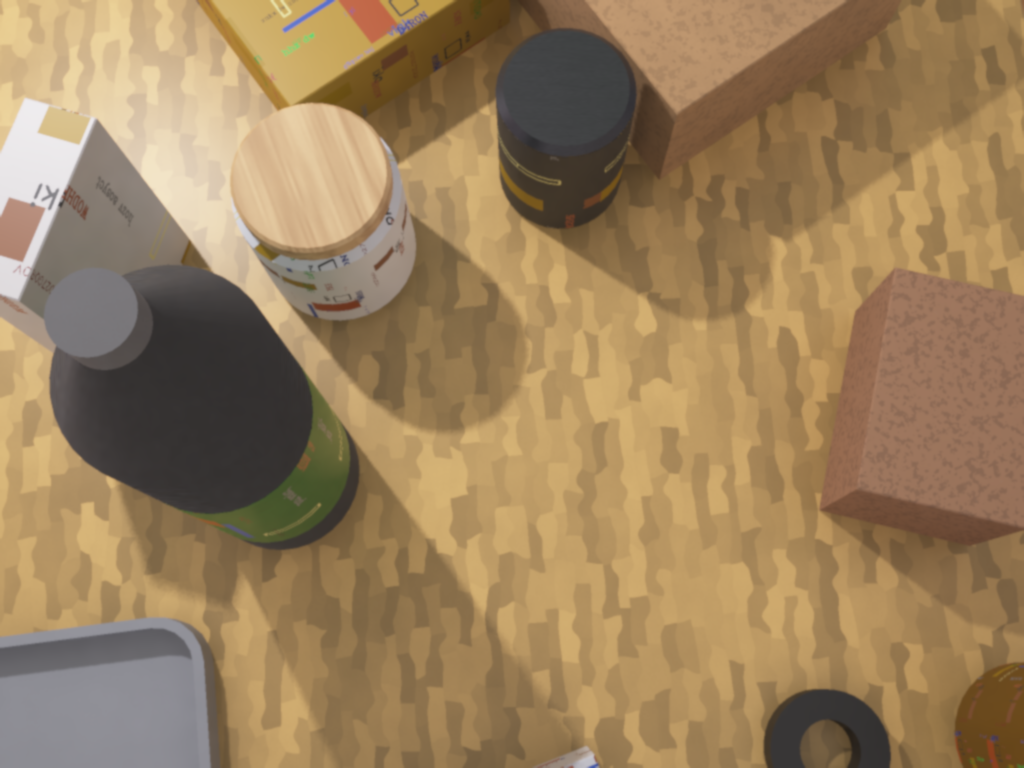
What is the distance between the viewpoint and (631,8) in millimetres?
650

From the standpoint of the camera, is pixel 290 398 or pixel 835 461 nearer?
pixel 290 398

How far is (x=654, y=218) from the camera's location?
2.345 feet

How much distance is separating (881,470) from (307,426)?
288 mm

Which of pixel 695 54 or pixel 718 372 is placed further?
pixel 718 372

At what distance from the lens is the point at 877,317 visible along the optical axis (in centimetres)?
63.7

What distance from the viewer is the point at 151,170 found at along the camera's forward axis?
2.380 feet

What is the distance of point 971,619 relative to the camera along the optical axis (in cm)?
65.6

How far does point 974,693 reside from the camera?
0.628 metres

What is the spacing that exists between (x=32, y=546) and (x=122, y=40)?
32.0cm

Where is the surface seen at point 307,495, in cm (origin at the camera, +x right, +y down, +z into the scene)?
(-9.9, 5.4, 57.1)

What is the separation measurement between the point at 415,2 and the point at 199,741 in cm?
42.8

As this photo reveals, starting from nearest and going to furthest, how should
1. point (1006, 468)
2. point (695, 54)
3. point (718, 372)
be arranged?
point (1006, 468), point (695, 54), point (718, 372)

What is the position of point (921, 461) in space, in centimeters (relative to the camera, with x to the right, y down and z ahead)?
(20.7, 3.9, 59.7)

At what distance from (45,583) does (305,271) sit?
238mm

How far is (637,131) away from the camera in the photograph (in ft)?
2.305

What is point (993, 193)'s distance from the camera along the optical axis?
716 mm
